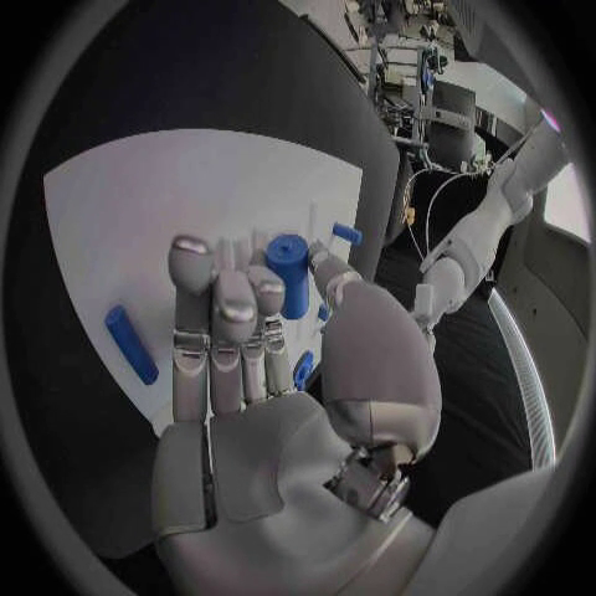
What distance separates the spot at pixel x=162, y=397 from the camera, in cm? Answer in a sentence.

From where the picture was taken, the spot at pixel x=162, y=397 is about 11.7 centimetres away.

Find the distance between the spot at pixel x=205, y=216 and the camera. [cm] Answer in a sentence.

The depth of the spot at pixel x=205, y=216 is 10.7 centimetres.

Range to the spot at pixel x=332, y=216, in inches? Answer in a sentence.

Seen from the camera, the spot at pixel x=332, y=216 lies at a depth of 9.2 inches.

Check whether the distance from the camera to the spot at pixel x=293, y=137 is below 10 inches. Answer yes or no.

Yes.

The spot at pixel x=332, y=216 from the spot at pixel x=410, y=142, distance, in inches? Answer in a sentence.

The spot at pixel x=332, y=216 and the spot at pixel x=410, y=142 sit about 43.3 inches from each other.

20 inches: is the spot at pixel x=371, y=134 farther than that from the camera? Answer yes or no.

No.

